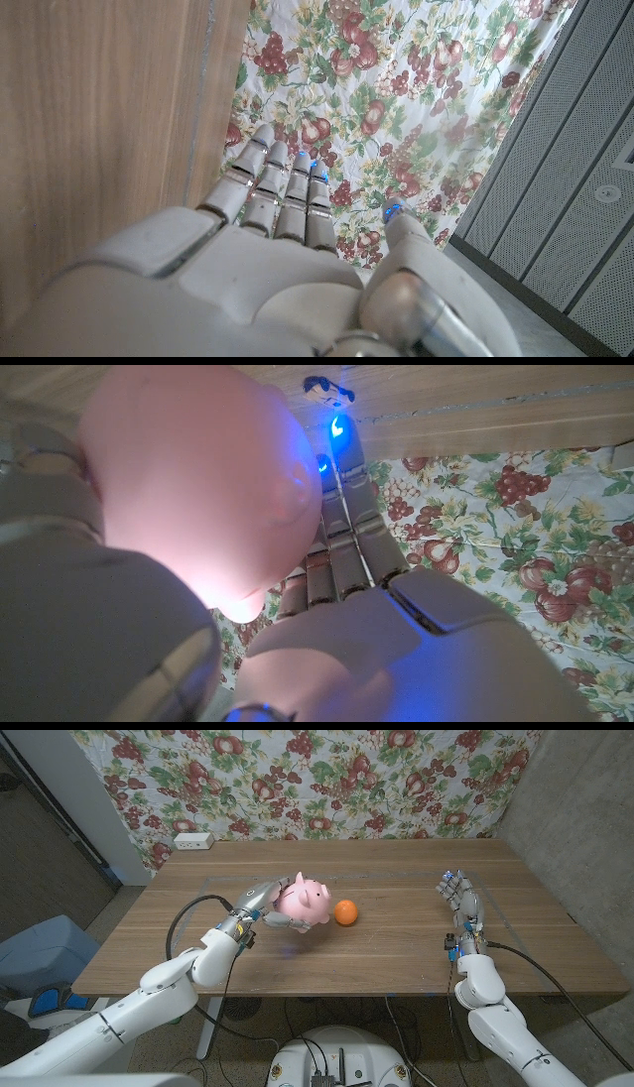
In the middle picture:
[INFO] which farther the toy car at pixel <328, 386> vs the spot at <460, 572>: the spot at <460, 572>
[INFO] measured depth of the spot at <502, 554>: 50.3 cm
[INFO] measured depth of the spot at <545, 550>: 47.3 cm
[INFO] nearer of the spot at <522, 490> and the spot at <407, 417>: the spot at <407, 417>
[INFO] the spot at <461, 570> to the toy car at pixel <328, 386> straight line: 49.5 cm
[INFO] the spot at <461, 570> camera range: 53.7 cm
